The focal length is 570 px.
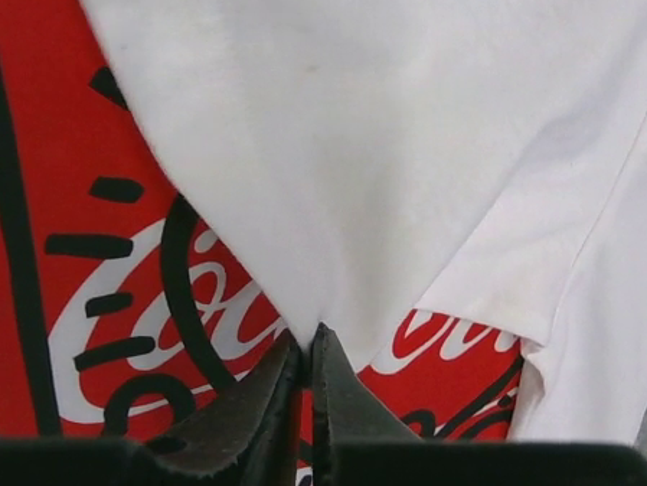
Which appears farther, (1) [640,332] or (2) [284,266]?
(1) [640,332]

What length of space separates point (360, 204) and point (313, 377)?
0.229ft

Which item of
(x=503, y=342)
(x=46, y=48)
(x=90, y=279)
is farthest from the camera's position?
(x=503, y=342)

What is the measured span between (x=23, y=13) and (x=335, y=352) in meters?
0.10

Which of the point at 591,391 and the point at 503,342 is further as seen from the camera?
the point at 591,391

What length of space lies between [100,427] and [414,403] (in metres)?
0.12

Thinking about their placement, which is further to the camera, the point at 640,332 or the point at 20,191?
the point at 640,332

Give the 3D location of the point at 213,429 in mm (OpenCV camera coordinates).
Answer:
(-16, 27, 80)

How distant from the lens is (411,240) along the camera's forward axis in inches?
6.65

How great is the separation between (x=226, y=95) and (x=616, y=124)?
132mm

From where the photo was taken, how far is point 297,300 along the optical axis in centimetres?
15.5

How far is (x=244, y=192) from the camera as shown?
0.15m

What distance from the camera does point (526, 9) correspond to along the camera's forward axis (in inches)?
6.27

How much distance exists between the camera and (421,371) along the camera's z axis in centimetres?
21.4

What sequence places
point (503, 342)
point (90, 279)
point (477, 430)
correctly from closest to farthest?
1. point (90, 279)
2. point (503, 342)
3. point (477, 430)

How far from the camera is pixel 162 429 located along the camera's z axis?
17.9 centimetres

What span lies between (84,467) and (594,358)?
0.25 meters

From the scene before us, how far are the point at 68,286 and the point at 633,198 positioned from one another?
194 mm

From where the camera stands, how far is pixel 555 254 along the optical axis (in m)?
0.21

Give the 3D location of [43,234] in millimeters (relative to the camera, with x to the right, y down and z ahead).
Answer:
(-69, -2, 141)

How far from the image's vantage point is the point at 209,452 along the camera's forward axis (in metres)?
0.07

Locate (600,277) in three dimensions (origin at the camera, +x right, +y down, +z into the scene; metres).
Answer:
(0.109, 0.014, 0.221)

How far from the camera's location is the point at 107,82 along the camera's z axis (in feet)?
0.43
